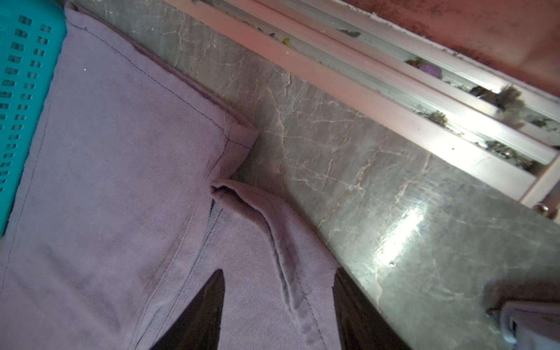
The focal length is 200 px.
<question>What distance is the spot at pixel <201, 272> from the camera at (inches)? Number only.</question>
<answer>6.7</answer>
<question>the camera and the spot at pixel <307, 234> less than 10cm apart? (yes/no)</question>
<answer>No.</answer>
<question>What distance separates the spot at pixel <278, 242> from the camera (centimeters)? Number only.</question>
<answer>13.9</answer>
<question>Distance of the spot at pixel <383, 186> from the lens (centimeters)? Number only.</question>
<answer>13.3</answer>
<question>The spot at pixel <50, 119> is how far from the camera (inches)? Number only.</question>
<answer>8.1</answer>
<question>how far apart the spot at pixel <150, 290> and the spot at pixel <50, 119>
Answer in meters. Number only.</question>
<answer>0.196</answer>
